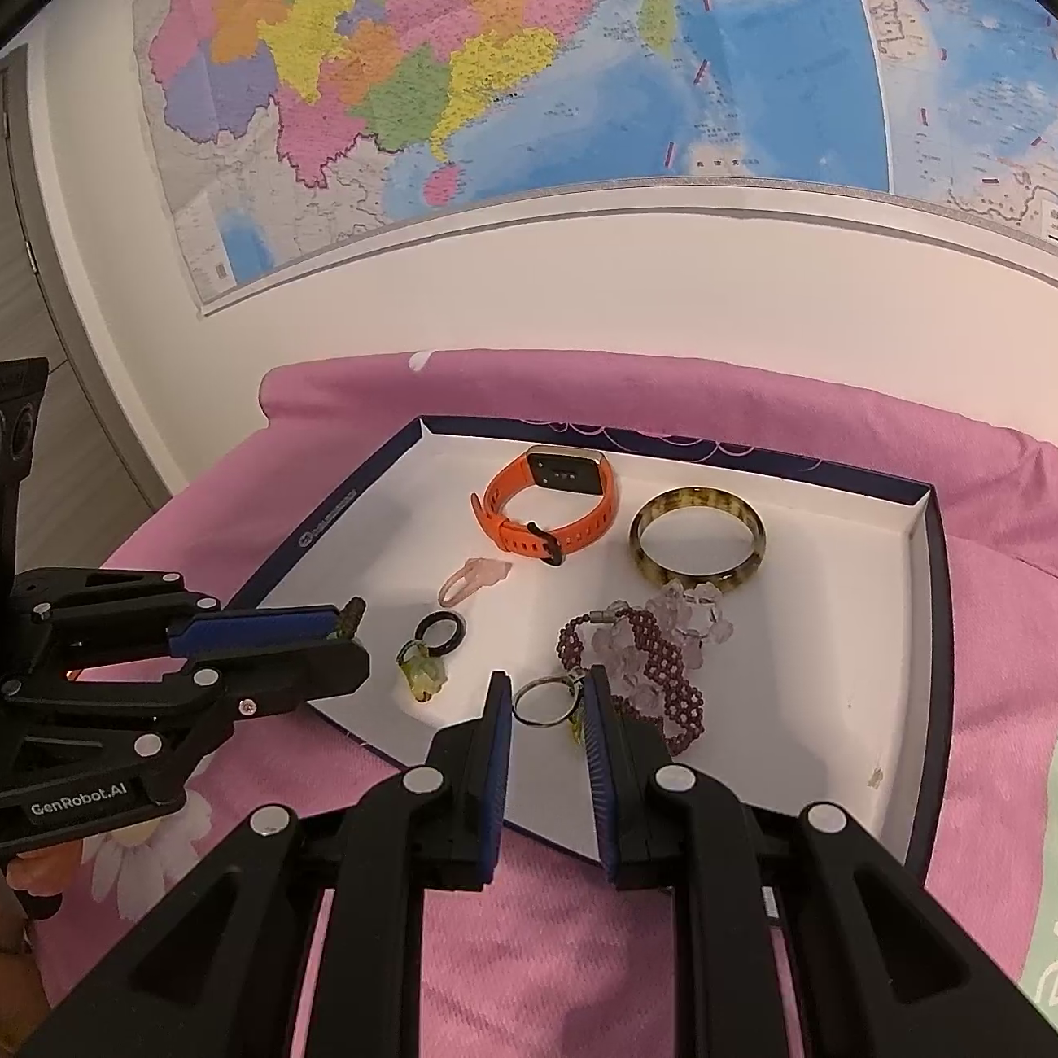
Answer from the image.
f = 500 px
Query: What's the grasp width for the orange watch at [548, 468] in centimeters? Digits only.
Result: 6.7
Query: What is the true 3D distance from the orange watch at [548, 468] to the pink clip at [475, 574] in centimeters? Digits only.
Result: 7.1
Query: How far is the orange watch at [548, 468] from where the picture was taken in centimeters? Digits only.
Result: 25.7
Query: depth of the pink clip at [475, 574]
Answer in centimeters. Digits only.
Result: 22.5
